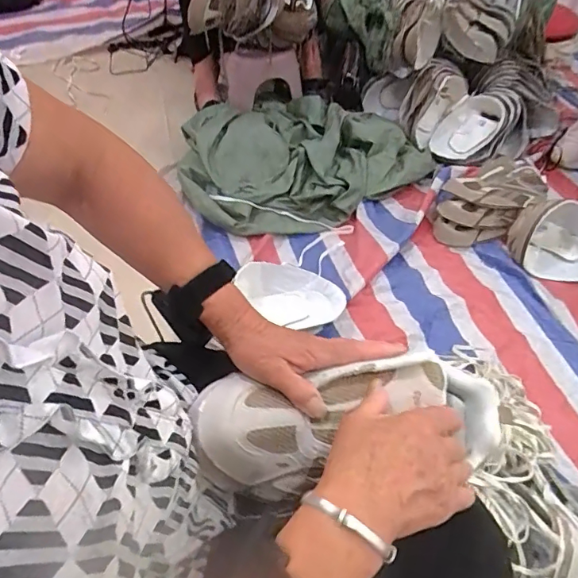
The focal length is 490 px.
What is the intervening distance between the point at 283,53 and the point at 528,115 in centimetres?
70.9

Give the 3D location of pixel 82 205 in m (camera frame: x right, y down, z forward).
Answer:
(-0.171, -0.069, 0.406)

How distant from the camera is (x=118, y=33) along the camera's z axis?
5.915 feet

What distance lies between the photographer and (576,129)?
4.512 feet

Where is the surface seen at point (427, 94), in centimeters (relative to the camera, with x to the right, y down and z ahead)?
(39.4, -55.5, 139.4)

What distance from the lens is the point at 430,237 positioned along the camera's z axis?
1.167 m

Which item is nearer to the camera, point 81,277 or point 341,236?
point 81,277

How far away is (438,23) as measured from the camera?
4.586ft

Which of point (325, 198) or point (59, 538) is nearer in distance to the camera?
point (59, 538)

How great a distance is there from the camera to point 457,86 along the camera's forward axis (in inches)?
55.12

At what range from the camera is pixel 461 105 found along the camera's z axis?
1.417 metres

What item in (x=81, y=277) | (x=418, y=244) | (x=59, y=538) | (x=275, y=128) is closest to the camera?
(x=59, y=538)

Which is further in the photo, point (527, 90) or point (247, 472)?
point (527, 90)

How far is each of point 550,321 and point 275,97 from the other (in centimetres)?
101.9

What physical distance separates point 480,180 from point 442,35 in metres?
0.534

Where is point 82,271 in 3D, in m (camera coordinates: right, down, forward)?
(-0.120, -0.010, 0.286)

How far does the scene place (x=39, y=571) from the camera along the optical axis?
0.205 metres

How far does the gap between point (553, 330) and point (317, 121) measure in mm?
825

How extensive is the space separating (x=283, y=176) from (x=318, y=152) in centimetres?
11.2

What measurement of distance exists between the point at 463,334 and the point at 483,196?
0.372 metres

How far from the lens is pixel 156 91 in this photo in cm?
183.5

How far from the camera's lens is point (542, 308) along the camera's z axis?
1036 mm

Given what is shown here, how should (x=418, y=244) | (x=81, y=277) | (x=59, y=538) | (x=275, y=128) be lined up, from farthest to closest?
(x=275, y=128) > (x=418, y=244) > (x=81, y=277) > (x=59, y=538)
